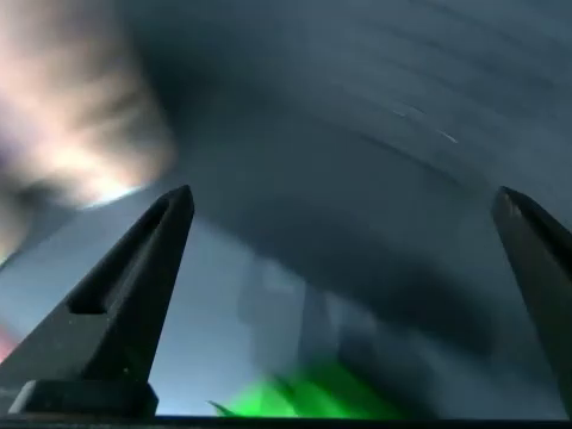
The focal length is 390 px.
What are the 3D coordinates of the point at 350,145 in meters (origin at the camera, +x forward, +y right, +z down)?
(0.361, 0.060, -0.063)

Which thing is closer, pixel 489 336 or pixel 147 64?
pixel 489 336

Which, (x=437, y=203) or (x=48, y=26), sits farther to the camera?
(x=437, y=203)

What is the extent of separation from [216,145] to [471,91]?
0.217 m

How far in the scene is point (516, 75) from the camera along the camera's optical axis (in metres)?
0.255

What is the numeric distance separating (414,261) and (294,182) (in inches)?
4.73

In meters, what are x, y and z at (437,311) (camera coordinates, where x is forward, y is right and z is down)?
(0.287, 0.113, 0.072)

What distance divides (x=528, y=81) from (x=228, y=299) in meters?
0.260

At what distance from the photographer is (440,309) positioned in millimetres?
288

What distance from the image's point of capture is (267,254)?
31.6cm

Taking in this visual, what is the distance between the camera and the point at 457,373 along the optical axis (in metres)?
0.265

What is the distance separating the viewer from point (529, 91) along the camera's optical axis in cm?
26.0

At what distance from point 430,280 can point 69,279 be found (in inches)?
10.83

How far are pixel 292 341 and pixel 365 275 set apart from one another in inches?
2.93

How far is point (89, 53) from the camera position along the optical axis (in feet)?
0.875

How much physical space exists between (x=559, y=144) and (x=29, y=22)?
0.353m

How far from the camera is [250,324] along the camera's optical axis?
0.289m

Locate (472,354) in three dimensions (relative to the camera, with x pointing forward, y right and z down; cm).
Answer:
(27.0, 13.1, 9.9)

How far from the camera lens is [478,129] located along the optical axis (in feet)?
0.985

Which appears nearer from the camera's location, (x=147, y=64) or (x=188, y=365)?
(x=188, y=365)

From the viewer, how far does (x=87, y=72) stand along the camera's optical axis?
0.271m
